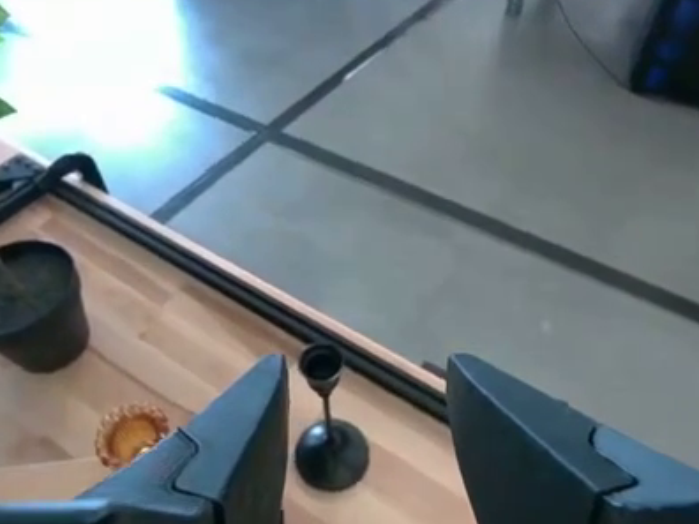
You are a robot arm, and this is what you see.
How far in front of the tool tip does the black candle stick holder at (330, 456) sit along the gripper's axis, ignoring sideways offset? That'd be 34.5 cm.
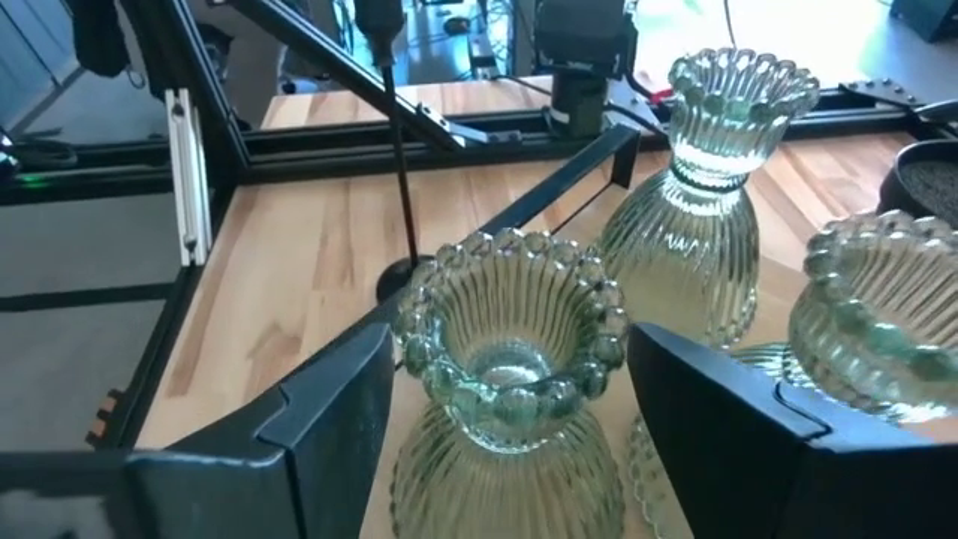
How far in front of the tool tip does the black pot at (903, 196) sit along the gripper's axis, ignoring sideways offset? That'd be 22.1 cm.
